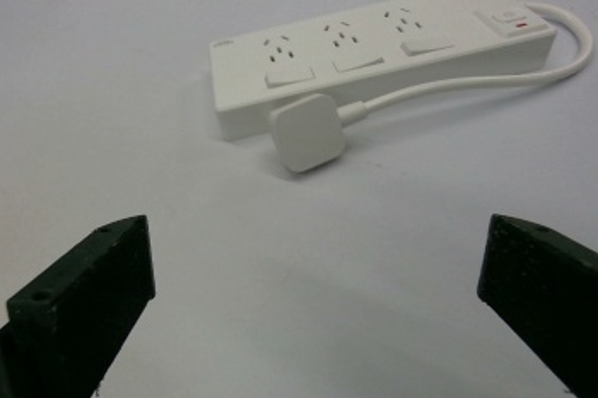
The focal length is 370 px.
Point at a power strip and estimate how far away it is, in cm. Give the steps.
Position in the image: (376, 48)
Edge pixels: (214, 92), (540, 17)
Apparent size = √((540 − 214)² + (92 − 17)²) = 335 px
Physical size ≈ 20.9 cm
Distance from the camera = focal length × physical size / apparent size = 370 × 20.9 / 335 = 23.1 cm
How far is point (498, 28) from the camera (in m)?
0.23
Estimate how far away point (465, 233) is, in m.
0.17
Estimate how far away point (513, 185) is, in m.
0.19
